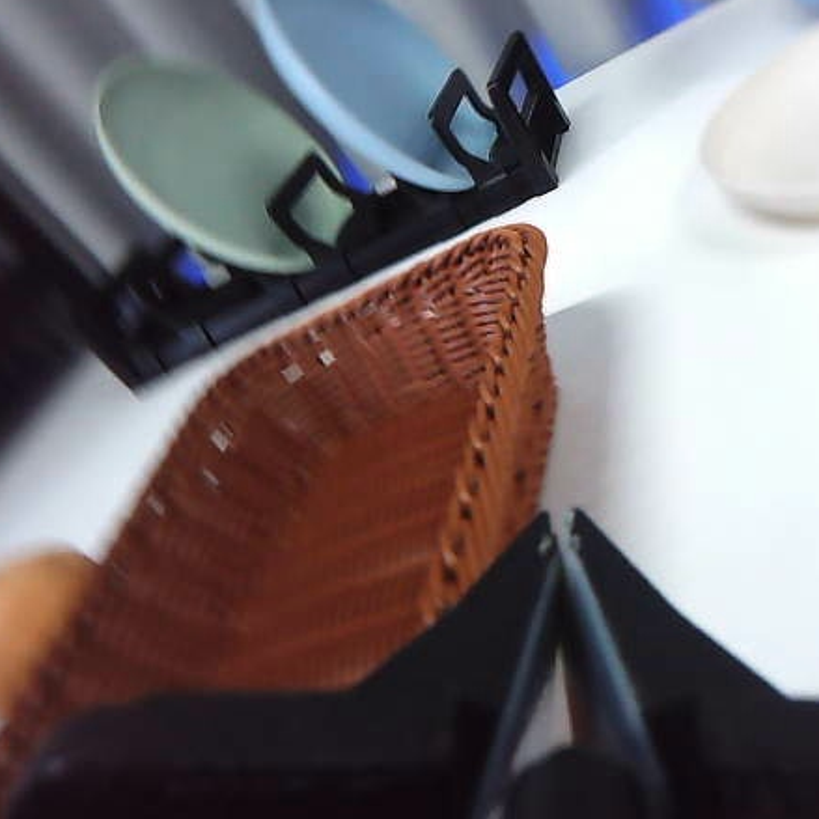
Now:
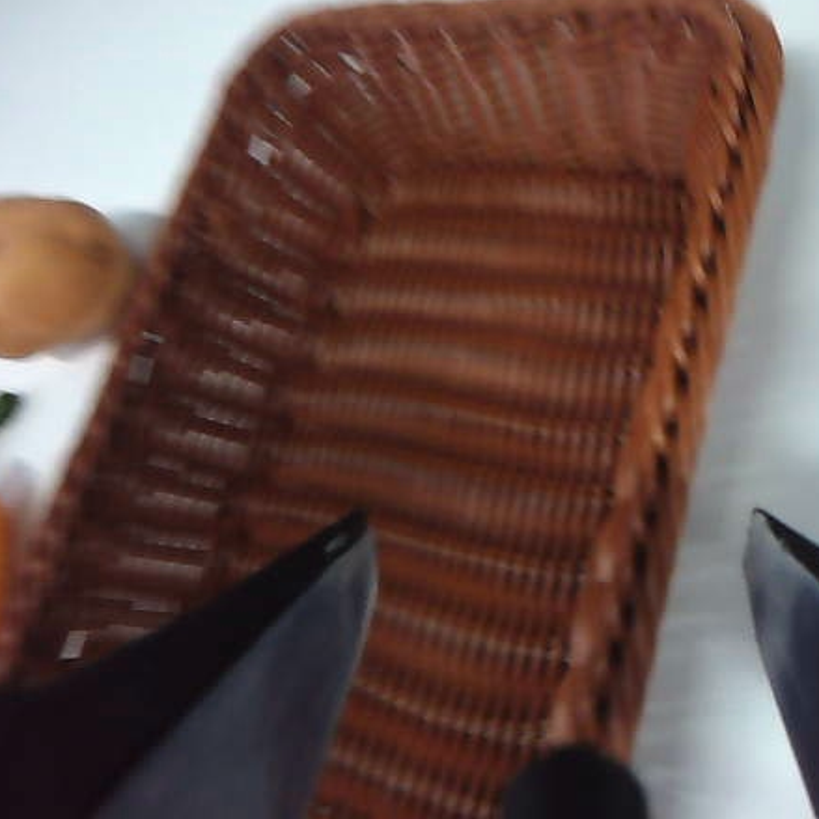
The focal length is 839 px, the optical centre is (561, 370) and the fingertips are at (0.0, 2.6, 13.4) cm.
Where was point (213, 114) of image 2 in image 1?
[183, 419]
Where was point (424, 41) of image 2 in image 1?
[332, 332]
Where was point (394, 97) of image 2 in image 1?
[317, 389]
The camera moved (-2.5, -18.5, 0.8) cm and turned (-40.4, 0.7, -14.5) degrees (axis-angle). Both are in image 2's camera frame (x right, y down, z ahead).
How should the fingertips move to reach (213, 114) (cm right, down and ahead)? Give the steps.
Match in image 1: (183, 419)
Lens distortion: small
With the camera's turn undone = (183, 419) rotated by (40.4, -0.7, 14.5) degrees = (144, -408)
Disparity in y = -408 - 114 = -522 px
Pixels from centre = -408 - 370 = -778 px
Depth = (focal length · move down - pixels from centre · move ahead) / disparity = (839 · (-18.5) - (-778) · 0.8) / (-522) = (-15521.5 - (-622.4)) / (-522) = -14899.1 / (-522) = 28.5 cm
Right of the camera ≈ -11.7 cm
Down from the camera ≈ -8.6 cm
Offset = (right, down, depth) - fingertips = (-11.7, -8.6, 28.5) - (0.0, 2.6, 13.4) = (-11.7, -11.2, 15.1) cm
Between the fingers? no
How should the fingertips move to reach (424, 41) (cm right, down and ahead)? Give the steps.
Match in image 1: (332, 332)
Lens distortion: small
With the camera's turn undone = (332, 332) rotated by (40.4, -0.7, 14.5) degrees = (348, -504)
Disparity in y = -504 - 41 = -545 px
Pixels from centre = -504 - 370 = -874 px
Depth = (focal length · move down - pixels from centre · move ahead) / disparity = (839 · (-18.5) - (-874) · 0.8) / (-545) = (-15521.5 - (-699.2)) / (-545) = -14822.3 / (-545) = 27.2 cm
Right of the camera = (x - centre x) · depth / focal length = (424 - 561) · 27.2 / 839 = -4.4 cm
Down from the camera = (y - centre y) · depth / focal length = (41 - 370) · 27.2 / 839 = -10.7 cm
Offset = (right, down, depth) - fingertips = (-4.4, -10.7, 27.2) - (0.0, 2.6, 13.4) = (-4.4, -13.3, 13.8) cm
Between the fingers? no
